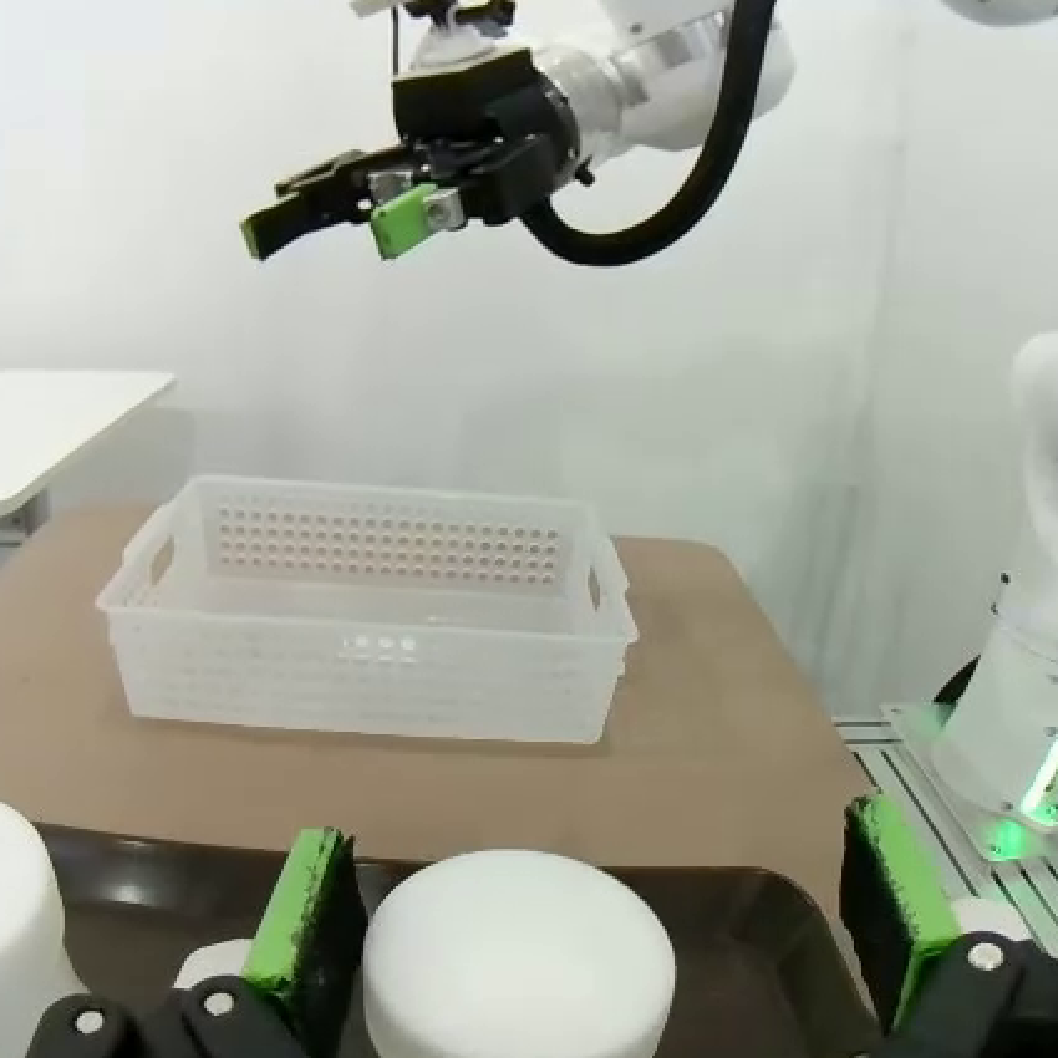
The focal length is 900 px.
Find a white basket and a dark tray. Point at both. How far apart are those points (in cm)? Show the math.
White basket: at (389, 566), depth: about 64.5 cm
Dark tray: at (770, 1021), depth: about 32.6 cm
Gap in the image plane: about 27.9 cm
Depth gap = 64.5 - 32.6 = 31.9 cm
Straight-line distance = sqrt(gap in the image plane^2 + depth gap^2) = sqrt(27.9^2 + 31.9^2) = 42.4 cm
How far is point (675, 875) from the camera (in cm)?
37.0
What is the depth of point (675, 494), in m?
1.463
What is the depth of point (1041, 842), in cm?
65.7
